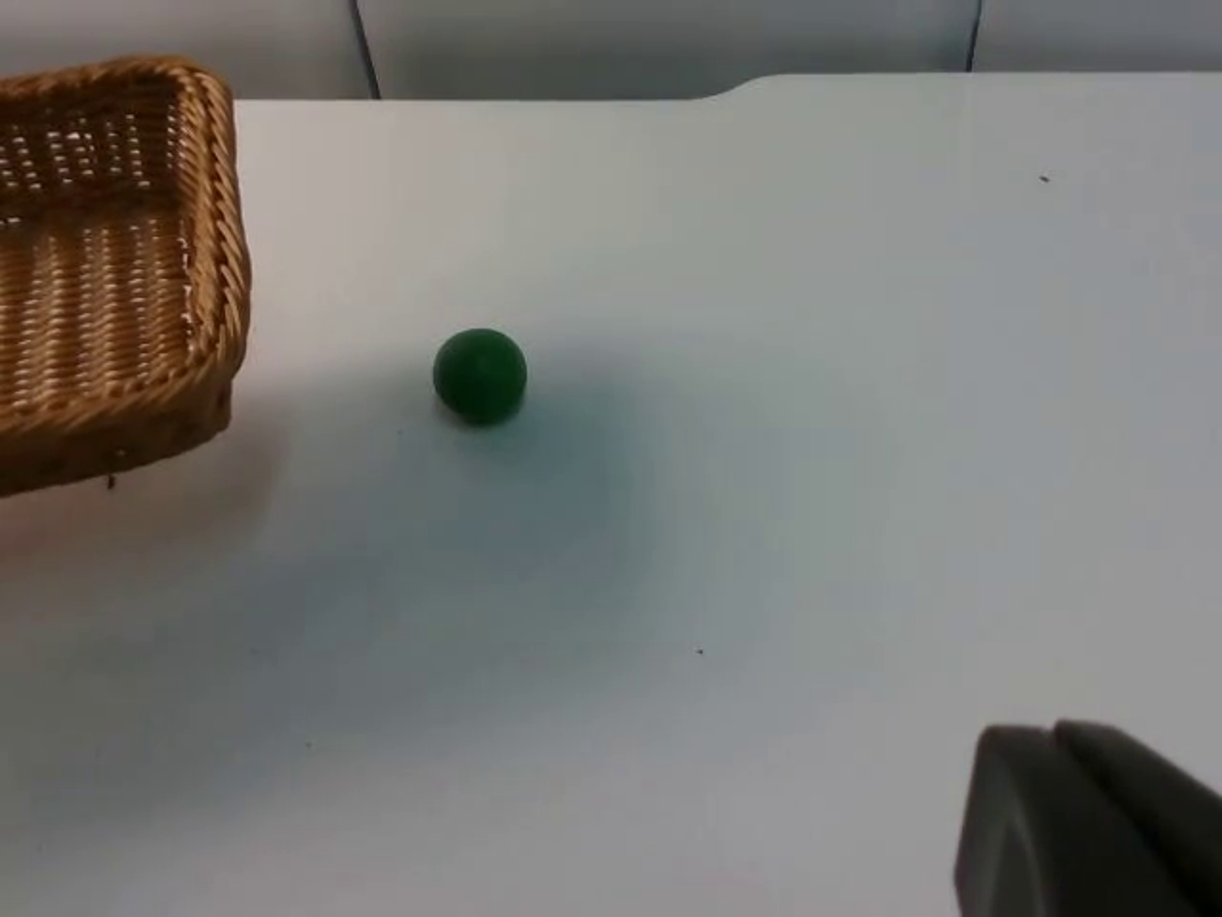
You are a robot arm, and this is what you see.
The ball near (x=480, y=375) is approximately 0.043 m in width.
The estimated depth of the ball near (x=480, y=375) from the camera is 0.532 m.
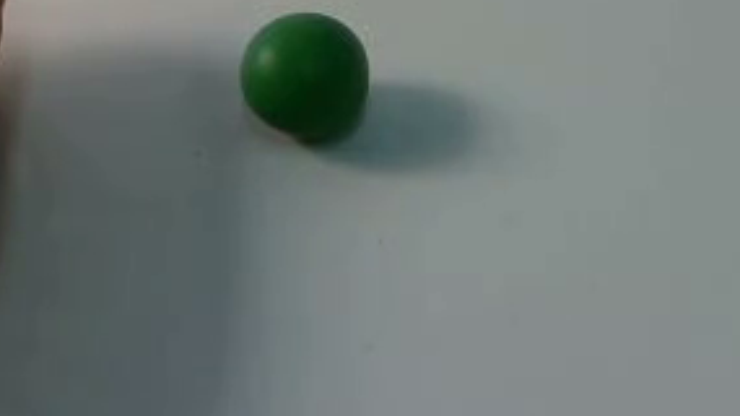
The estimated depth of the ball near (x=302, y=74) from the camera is 0.533 m.
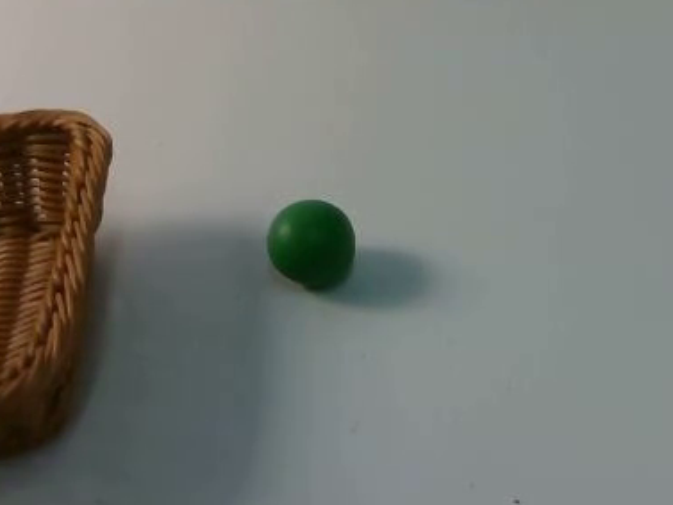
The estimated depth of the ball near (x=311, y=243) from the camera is 0.533 m.
